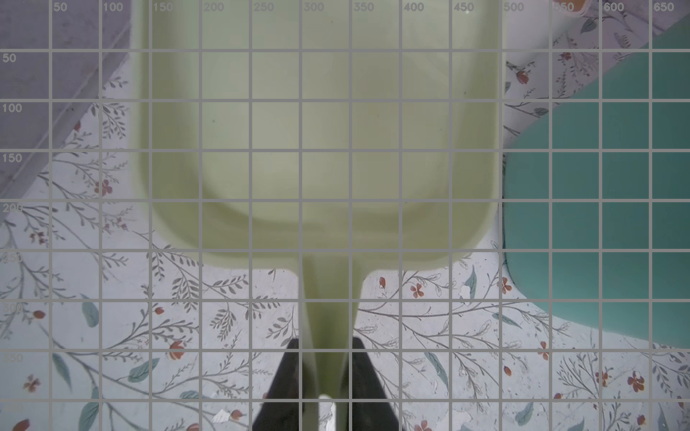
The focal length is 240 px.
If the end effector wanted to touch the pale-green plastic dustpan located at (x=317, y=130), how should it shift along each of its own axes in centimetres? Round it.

0 centimeters left; 7 centimeters up; 5 centimeters forward

